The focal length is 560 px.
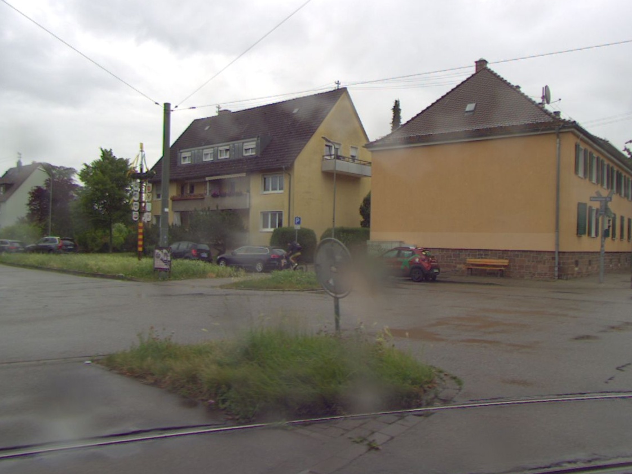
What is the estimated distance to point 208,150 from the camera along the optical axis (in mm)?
47338

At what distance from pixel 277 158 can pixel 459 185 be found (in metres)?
15.9

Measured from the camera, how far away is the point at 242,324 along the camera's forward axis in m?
6.01

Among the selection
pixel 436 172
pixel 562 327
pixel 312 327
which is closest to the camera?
pixel 312 327

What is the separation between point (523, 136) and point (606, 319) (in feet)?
58.2

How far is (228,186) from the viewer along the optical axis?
44.1 metres

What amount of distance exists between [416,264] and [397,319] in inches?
610

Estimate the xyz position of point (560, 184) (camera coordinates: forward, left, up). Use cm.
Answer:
(2605, -1105, 229)

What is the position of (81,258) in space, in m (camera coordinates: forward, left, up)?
(24.67, 10.72, -0.96)

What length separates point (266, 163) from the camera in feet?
134

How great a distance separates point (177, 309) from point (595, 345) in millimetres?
7323

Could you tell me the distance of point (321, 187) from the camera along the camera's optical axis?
43153mm

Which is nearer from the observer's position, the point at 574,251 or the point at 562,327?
the point at 562,327

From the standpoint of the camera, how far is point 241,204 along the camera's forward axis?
45.4 meters

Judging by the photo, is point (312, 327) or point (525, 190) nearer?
point (312, 327)

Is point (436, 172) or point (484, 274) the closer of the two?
point (484, 274)

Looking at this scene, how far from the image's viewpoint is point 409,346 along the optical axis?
30.0m

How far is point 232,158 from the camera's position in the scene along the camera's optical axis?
44.3m

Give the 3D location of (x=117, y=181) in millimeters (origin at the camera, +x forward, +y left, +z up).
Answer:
(48499, 17752, 4790)

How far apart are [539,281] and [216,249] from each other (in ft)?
74.9

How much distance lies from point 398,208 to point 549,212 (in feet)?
25.1

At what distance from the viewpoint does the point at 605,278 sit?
2566cm

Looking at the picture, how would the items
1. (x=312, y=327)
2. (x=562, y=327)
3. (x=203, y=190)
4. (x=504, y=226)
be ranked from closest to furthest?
(x=312, y=327) < (x=562, y=327) < (x=504, y=226) < (x=203, y=190)
